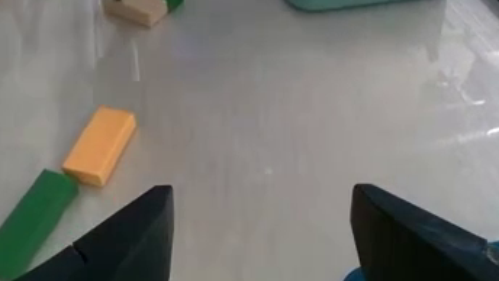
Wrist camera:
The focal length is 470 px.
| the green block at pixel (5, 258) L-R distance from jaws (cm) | 14.4 left |
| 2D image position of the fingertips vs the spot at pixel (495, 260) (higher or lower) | higher |
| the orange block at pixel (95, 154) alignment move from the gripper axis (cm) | 10.4 left / 7.7 down |
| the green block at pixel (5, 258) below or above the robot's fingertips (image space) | below |
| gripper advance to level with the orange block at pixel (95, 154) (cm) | 20.6 |
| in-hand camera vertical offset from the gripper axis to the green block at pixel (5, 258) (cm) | 11.5 down |
